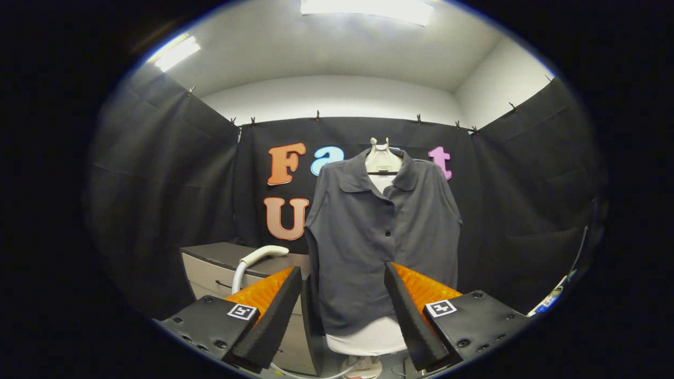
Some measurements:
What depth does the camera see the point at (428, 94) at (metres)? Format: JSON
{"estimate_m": 1.839}
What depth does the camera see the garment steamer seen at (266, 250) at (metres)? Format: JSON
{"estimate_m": 0.596}
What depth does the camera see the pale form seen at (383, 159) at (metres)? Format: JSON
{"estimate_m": 0.555}
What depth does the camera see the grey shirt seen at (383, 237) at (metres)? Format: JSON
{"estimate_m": 0.448}
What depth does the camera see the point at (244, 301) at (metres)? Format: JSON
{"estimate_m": 0.078}
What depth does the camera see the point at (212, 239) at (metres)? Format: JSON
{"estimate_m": 0.928}
